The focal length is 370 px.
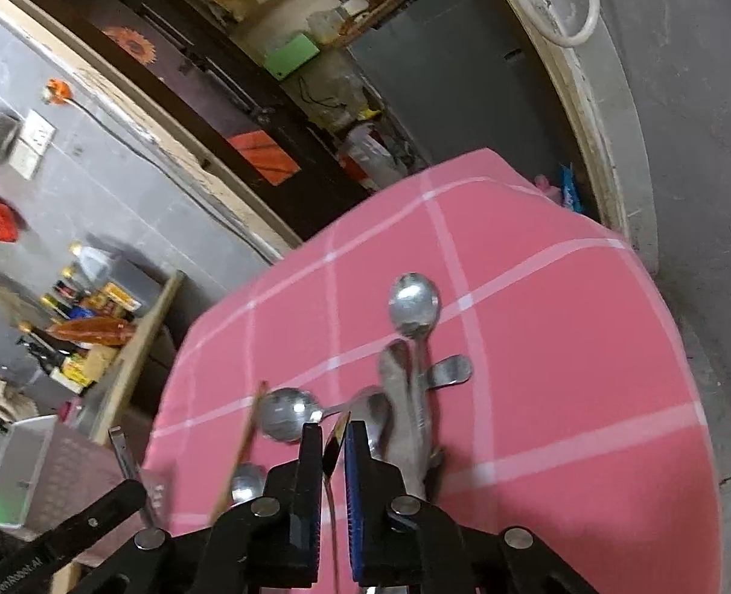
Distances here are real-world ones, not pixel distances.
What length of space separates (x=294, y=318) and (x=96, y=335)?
0.65 metres

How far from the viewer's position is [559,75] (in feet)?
1.81

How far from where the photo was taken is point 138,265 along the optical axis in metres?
0.78

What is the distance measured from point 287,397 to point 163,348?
68.6cm

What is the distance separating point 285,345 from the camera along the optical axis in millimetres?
296

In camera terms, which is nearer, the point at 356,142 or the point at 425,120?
the point at 425,120

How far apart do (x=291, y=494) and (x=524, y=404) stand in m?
0.11

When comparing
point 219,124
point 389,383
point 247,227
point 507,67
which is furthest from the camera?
point 219,124

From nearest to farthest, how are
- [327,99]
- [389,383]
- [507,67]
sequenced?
[389,383] < [507,67] < [327,99]

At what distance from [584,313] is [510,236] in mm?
74

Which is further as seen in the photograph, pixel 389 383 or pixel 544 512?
pixel 389 383

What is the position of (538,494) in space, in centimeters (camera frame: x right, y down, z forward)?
(6.6, 7.0, 11.2)

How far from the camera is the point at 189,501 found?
0.26 m

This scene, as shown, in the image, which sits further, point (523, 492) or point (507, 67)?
point (507, 67)

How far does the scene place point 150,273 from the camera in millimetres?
801

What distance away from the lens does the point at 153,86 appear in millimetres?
600

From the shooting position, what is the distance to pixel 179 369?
423 millimetres

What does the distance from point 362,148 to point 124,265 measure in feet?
3.58

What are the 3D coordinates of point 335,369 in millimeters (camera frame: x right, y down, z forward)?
(-20, 49, 248)

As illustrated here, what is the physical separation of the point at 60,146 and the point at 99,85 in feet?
0.57

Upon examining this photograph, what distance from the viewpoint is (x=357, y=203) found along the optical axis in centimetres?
153.3

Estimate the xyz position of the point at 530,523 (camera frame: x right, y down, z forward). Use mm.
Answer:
(63, 79, 106)

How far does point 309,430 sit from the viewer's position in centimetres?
10.9
